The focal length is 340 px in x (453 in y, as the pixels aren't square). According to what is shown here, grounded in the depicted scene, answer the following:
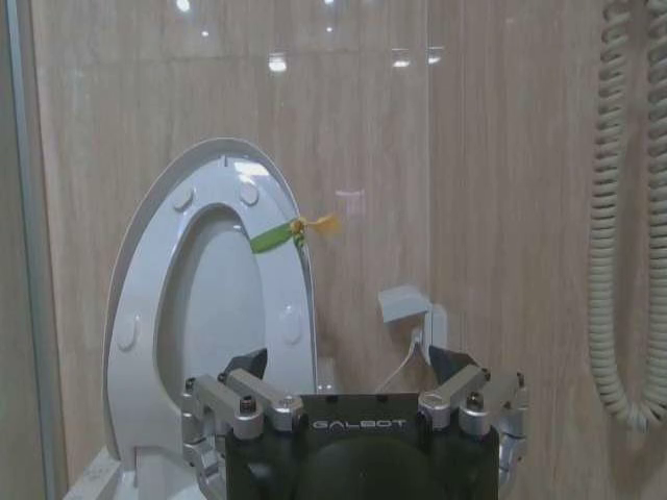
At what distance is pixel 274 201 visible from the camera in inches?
24.68

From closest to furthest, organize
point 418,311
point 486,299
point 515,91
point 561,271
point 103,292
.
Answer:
1. point 561,271
2. point 515,91
3. point 486,299
4. point 418,311
5. point 103,292

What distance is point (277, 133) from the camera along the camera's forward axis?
911mm

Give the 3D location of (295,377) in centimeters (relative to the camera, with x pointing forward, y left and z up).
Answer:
(57.3, 7.2, -15.5)

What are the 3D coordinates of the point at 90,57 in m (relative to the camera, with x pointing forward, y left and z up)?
(0.891, 0.663, 0.398)

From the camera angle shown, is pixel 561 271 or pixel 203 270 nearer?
pixel 561 271

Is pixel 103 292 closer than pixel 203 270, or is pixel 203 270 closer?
pixel 203 270

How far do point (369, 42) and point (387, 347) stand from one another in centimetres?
62.8

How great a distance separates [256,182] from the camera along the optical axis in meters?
0.636

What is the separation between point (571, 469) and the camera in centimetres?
38.4

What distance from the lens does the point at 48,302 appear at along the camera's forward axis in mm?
925

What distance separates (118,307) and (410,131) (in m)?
0.742

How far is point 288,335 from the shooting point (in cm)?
58.0

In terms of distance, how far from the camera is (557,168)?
40.5 cm

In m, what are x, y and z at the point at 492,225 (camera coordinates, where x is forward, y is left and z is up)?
(0.565, -0.260, 0.039)

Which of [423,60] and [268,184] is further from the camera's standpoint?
[423,60]

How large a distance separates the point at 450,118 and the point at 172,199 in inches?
23.35

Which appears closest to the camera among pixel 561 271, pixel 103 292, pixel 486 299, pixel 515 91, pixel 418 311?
pixel 561 271

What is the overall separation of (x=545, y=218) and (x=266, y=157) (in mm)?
468

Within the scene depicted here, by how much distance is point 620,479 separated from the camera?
318 mm

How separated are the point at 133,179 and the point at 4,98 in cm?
32.9

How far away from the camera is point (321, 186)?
927mm

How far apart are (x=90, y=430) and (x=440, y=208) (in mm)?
1066
